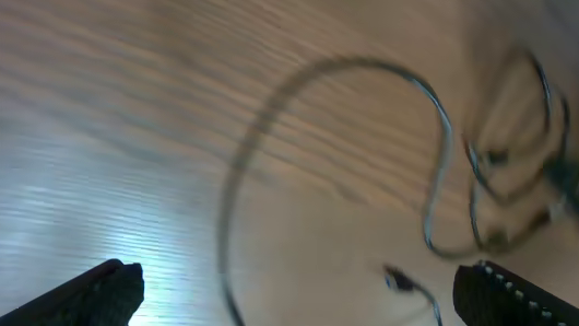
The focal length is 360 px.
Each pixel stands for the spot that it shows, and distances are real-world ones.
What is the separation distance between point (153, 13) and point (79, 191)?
0.408 ft

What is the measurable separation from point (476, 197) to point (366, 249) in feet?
0.473

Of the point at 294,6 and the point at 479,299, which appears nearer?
the point at 479,299

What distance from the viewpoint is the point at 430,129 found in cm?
33.0

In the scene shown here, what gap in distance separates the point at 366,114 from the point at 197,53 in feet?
0.476

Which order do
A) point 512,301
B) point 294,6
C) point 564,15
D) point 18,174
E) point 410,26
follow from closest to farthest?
1. point 512,301
2. point 18,174
3. point 294,6
4. point 410,26
5. point 564,15

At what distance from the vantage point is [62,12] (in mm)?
204

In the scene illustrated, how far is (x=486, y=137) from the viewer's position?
1.186 ft

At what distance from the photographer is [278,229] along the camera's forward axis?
298 mm

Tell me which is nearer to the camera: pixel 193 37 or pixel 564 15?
pixel 193 37

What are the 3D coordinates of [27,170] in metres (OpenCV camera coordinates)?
(-0.160, 0.004, 0.221)

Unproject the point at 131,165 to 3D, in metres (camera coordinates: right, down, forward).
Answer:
(-0.106, 0.002, 0.242)

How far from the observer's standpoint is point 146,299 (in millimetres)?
273

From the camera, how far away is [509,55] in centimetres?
34.2

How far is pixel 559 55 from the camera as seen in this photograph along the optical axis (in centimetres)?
36.8

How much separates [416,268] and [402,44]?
232 mm

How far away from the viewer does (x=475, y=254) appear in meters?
0.408
